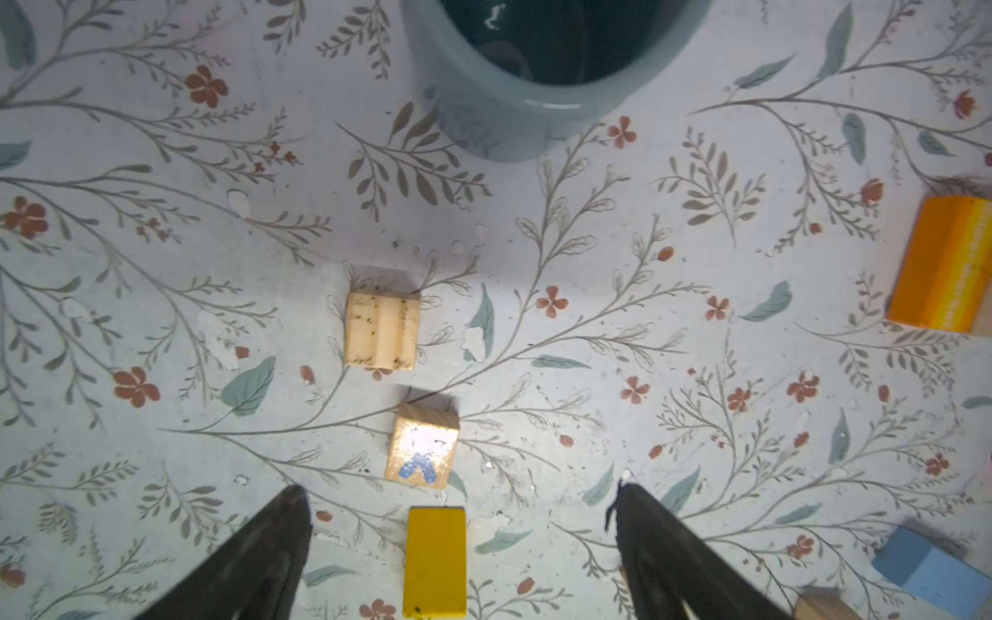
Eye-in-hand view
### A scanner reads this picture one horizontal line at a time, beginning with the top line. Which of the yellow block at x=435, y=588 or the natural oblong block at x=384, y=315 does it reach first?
the natural oblong block

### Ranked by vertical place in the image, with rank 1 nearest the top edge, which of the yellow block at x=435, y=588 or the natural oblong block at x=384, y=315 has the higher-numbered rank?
the yellow block

